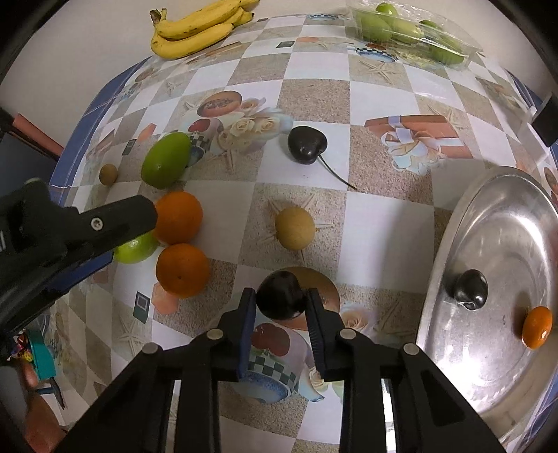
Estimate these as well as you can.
Q1. The tabletop seen at [384, 227] nearer to the lens than the spot at [157, 293]? (Y/N)
A1. Y.

Q2. The spot at [111, 225] nearer to the lens than the spot at [432, 124]? (Y/N)
A2. Y.

Q3. The spot at [417, 85] nearer to the lens than the spot at [386, 293]? (Y/N)
A3. N.

Q4. The spot at [140, 212] nearer to the lens than the spot at [205, 224]? (Y/N)
A4. Y.

Q5. For the log: distance between the spot at [386, 293] and the tabletop seen at [384, 227] (millimetres)?
A5. 44 mm.

